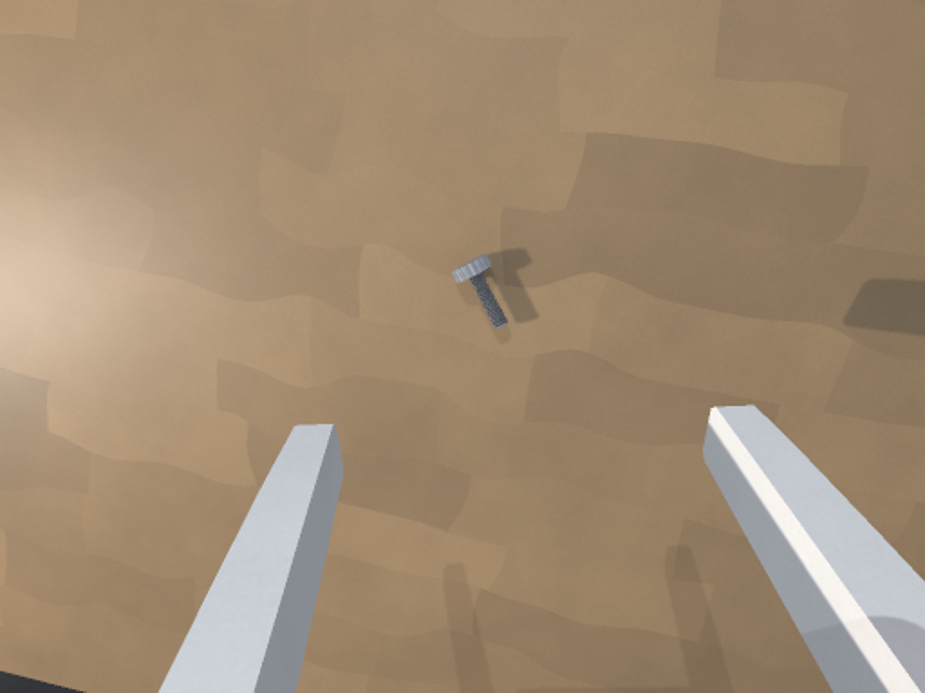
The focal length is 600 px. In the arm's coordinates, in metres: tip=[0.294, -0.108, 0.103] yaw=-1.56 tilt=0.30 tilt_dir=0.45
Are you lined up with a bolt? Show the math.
Bolt: at (481, 287)
Going straight down, the gripper lands at: (529, 334)
Error right in the picture ≈ -0.014 m
Error up in the picture ≈ 0.017 m
Picture right, in the arm's axes = (cos(yaw), sin(yaw)) = (cos(-1.56), sin(-1.56)) = (0.011, -1.000)
Picture up, in the arm's axes = (-sin(yaw), cos(yaw)) = (1.000, 0.011)
Move = error right · picture right + error up · picture up = -0.014 · (0.011, -1.000) + 0.017 · (1.000, 0.011) = (0.017, 0.014) m
New position = tip + move = (0.294, -0.108) + (0.017, 0.014) = (0.311, -0.094) m
Distance to move = √(0.017² + 0.014²) = 0.022 m
Lined up (within 0.02 m)? 0.022 ≥ 0.02, so no
